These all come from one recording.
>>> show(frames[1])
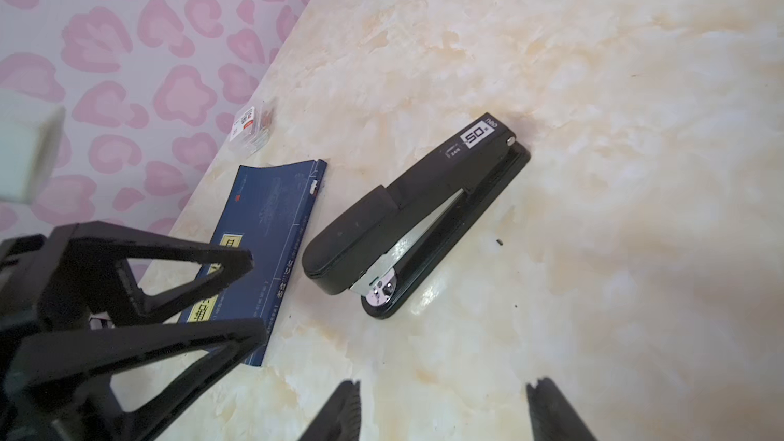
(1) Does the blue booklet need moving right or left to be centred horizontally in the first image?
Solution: Right.
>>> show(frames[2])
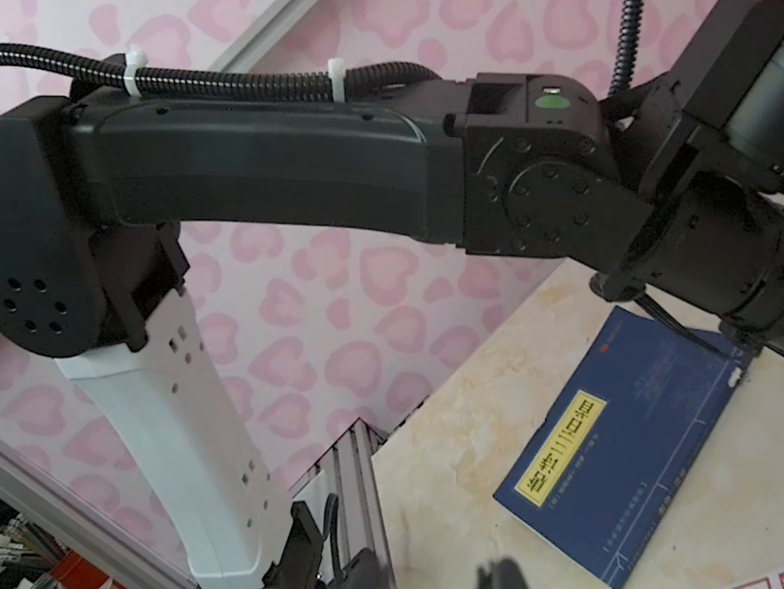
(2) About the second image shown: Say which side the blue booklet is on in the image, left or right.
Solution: Right.
